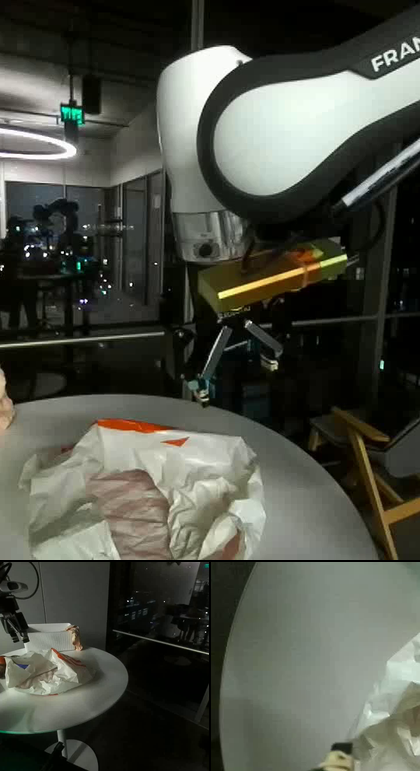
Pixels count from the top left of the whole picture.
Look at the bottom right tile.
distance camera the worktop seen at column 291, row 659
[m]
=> 0.493 m
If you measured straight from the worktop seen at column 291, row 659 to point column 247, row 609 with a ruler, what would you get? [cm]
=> 7.0 cm
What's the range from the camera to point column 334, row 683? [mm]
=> 481 mm
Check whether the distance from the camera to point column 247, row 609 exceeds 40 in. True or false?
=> false
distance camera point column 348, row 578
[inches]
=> 17.1 in
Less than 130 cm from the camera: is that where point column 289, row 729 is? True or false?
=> true
